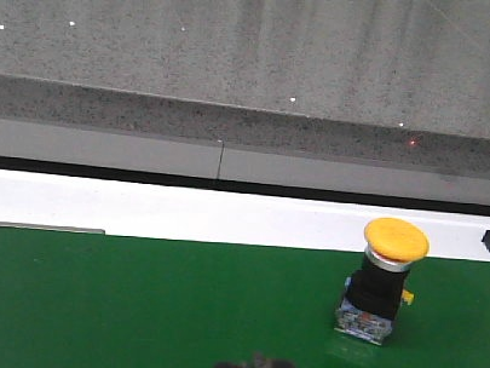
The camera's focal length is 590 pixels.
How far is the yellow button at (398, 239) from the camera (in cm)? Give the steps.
Physical size ≈ 3.8 cm
Opposite edges: (364, 231), (429, 247)
Size in pixels = √((429 - 364)² + (247 - 231)²) = 67 px
Depth = focal length · physical size / size in pixels = 590 · 3.8 / 67 = 33.5 cm
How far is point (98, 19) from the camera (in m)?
0.670
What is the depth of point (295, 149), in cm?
59.4
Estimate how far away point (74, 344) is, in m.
0.338
